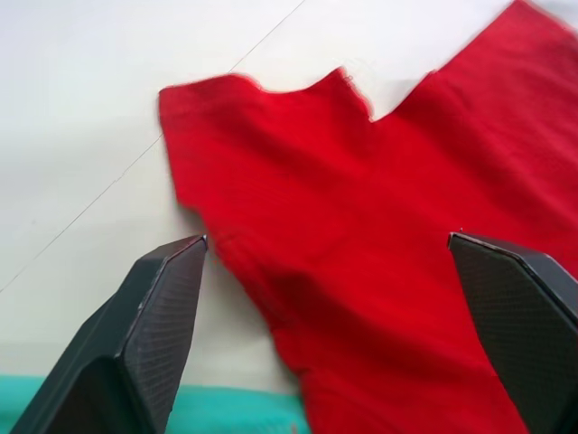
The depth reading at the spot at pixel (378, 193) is 19.1 cm.
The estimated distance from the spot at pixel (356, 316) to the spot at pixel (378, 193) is 7.2 cm.
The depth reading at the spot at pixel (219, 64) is 23.5 cm.
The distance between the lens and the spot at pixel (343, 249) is 16.8 cm.
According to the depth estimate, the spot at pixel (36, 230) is 16.3 cm from the camera.
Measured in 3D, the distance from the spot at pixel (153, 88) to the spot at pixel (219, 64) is 4.7 cm.
